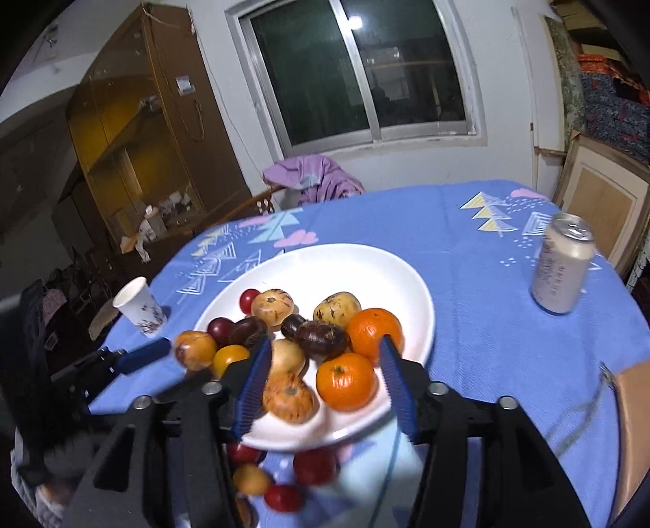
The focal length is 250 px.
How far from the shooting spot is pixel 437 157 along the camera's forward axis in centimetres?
106.7

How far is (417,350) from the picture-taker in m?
0.181

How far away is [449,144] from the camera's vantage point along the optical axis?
101.6 cm

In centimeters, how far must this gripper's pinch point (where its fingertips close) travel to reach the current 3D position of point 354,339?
6.6

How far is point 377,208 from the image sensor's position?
1.476 ft

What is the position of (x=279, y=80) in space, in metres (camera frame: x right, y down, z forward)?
(-0.272, -1.137, 1.101)

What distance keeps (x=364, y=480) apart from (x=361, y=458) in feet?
0.061

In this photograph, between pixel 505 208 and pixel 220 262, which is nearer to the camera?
pixel 505 208

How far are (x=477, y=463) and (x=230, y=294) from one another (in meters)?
0.320

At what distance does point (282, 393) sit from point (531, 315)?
0.248 metres

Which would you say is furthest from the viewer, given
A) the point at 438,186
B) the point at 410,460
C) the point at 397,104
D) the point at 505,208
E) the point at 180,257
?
the point at 397,104

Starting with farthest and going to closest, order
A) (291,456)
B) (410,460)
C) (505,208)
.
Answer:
(505,208) > (291,456) > (410,460)

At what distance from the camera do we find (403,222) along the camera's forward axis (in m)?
0.393

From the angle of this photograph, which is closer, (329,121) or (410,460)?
(410,460)

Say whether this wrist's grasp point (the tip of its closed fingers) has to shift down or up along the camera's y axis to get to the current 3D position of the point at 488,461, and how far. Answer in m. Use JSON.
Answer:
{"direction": "down", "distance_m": 0.021}

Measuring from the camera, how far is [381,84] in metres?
0.997

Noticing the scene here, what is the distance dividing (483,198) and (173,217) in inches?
61.60

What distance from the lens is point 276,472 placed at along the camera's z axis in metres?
0.150

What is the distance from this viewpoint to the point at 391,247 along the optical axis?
13.76 inches

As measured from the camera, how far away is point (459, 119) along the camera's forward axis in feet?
3.272

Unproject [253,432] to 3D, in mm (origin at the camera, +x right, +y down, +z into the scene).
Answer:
(-57, 121, 162)

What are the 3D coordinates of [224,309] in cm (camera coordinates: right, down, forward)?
(-12.9, 4.1, 29.6)

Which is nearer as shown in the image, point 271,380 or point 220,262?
point 271,380

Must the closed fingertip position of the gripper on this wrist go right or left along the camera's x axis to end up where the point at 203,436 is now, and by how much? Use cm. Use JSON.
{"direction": "left", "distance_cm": 3.6}

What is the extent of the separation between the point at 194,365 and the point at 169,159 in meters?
1.654

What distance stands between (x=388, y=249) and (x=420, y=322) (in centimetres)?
16.3

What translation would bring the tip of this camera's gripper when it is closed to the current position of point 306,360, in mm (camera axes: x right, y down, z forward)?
(-19, 37, 82)
